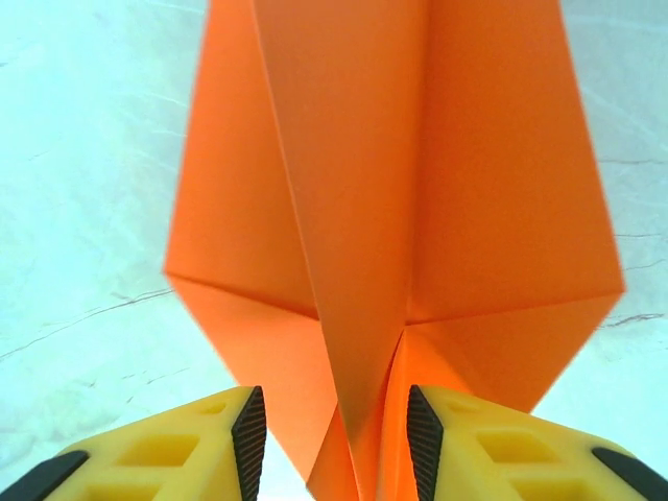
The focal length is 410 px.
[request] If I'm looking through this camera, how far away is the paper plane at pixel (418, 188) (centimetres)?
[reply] Roughly 10.7 cm
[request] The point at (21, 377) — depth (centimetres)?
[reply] Roughly 15.2 cm
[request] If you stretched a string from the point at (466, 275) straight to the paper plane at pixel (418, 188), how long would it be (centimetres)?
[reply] Roughly 2.7 cm
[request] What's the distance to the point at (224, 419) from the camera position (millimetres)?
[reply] Roughly 73 mm
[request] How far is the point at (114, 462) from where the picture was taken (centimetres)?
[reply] Roughly 6.0 cm
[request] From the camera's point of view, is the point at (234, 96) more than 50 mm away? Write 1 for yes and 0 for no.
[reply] 1
